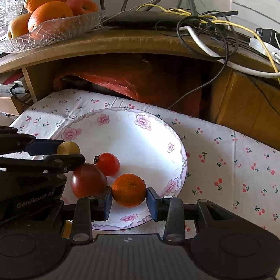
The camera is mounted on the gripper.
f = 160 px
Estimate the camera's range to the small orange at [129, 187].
13.5 cm.
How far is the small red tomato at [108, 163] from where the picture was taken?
18.5 cm.
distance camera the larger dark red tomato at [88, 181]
14.7 cm.
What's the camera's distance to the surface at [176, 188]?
16.1 cm.
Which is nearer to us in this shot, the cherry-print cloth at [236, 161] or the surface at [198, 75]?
The cherry-print cloth at [236, 161].
